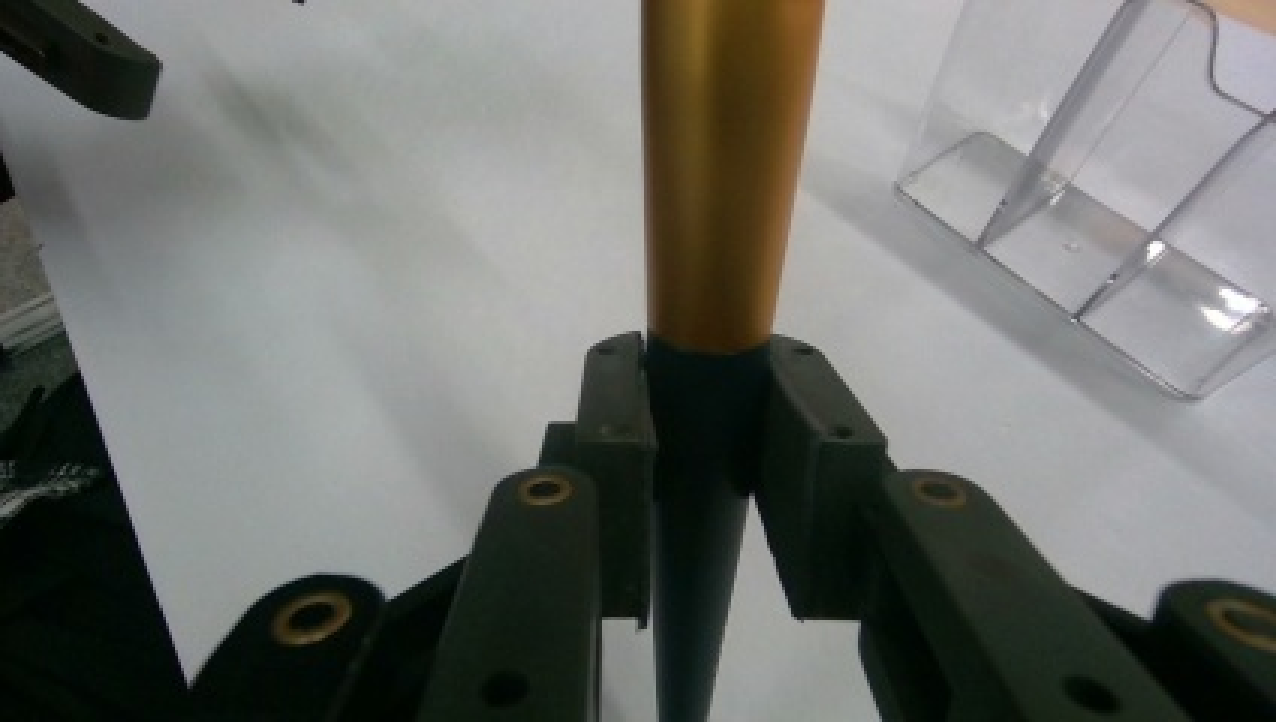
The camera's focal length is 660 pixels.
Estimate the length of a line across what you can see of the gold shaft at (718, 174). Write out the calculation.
True span ≈ 1.7 cm
Endpoints: (649, 171), (796, 178)
Span in pixels = √((796 - 649)² + (178 - 171)²) = 147 px
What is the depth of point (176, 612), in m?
0.19
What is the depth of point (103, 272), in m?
0.26
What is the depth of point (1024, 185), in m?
0.21
